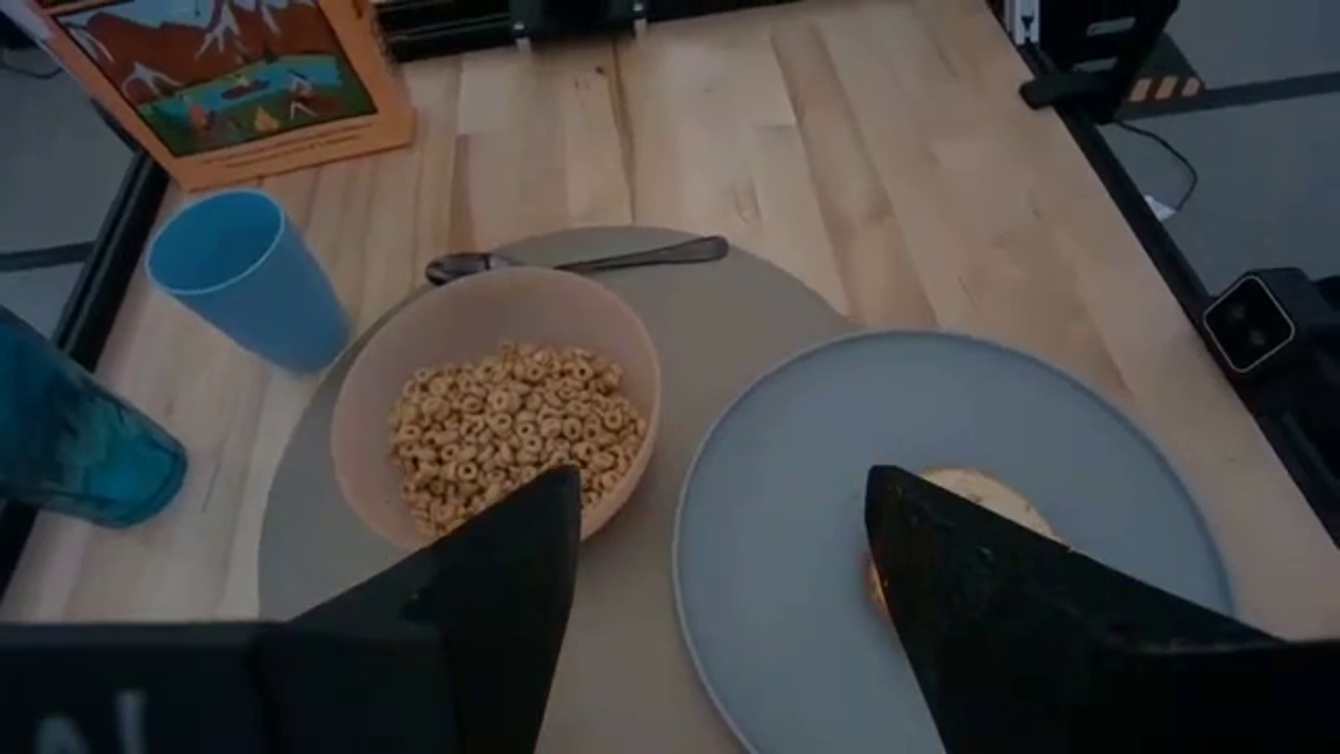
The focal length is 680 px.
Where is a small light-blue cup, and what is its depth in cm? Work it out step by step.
Location: (220, 248)
Edge pixels: (221, 329), (294, 229)
Apparent span = √((294 − 221)² + (329 − 229)²) = 124 px
True span ≈ 7.1 cm
Depth = focal length × true span ÷ apparent span = 680 × 7.1 ÷ 124 = 38.9 cm
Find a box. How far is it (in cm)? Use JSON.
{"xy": [248, 84], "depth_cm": 51.3}
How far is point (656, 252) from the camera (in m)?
0.48
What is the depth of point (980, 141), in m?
0.52
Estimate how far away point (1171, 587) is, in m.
0.33
